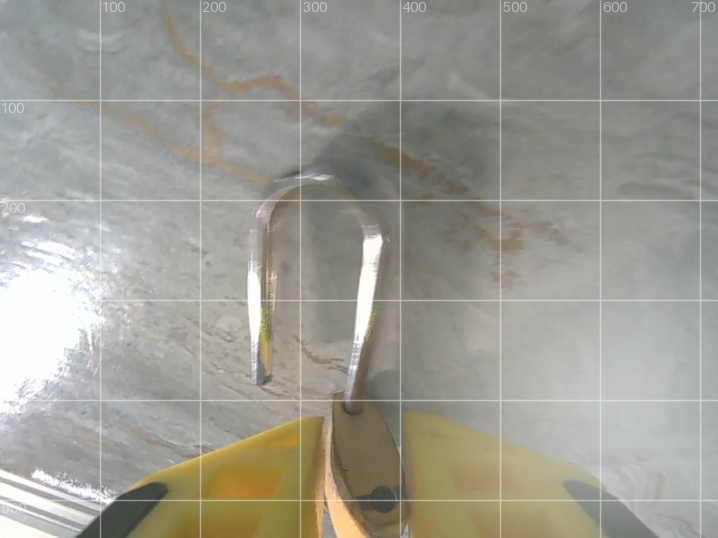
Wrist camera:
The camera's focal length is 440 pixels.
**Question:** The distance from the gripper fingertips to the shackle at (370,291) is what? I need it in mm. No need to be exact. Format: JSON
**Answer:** {"estimate_mm": 35}

